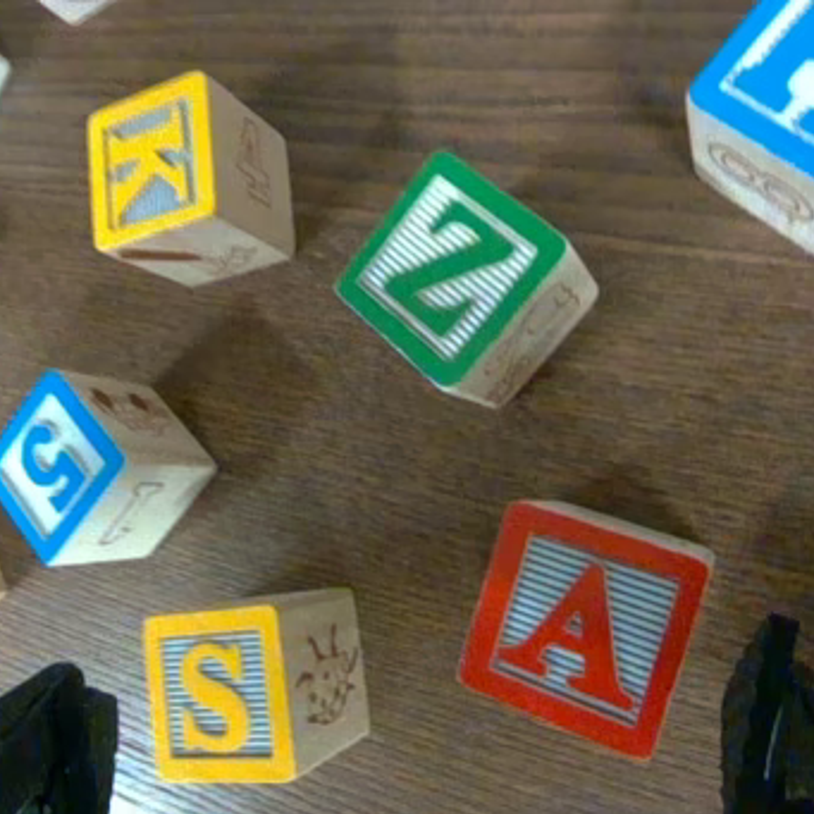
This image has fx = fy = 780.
Input: Where would you grab the cube seen at [254, 664], its left or right side, to pull it out toward the nearest side edge of the image?
Output: left
Input: Is the right half of the image free of the cube seen at [254, 664]?
Output: yes
